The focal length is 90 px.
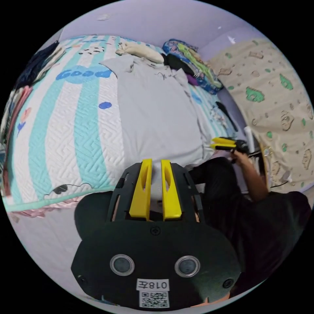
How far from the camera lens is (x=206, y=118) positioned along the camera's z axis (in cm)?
67.9

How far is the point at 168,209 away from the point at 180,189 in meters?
0.022

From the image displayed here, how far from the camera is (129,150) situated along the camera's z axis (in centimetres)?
28.6

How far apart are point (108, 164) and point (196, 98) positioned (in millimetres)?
946

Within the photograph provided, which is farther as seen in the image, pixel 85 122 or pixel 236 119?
pixel 236 119

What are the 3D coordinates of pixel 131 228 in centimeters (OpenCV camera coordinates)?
(-1.7, 4.3, 4.7)

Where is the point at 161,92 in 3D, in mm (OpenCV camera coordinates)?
(16, -394, 453)

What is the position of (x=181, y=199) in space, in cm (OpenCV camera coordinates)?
(2.0, 3.4, 7.3)

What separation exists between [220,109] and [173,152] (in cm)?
105.6

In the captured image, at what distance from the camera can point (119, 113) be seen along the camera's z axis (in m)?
0.290

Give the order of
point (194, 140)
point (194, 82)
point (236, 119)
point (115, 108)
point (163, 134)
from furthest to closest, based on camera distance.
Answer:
point (236, 119), point (194, 82), point (194, 140), point (163, 134), point (115, 108)

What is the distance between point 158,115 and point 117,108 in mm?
185

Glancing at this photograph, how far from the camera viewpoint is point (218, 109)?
890 millimetres

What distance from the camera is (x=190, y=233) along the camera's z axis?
0.044 m

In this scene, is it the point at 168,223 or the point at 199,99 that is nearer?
the point at 168,223

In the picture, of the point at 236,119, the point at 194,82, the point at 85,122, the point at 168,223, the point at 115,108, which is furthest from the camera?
the point at 236,119

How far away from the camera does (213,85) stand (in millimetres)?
969

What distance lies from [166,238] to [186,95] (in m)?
0.806

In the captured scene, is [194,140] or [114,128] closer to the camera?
[114,128]

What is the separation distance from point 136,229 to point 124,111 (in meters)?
0.359

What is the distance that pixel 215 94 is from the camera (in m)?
1.178

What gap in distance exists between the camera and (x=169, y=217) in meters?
0.061

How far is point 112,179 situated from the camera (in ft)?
0.874
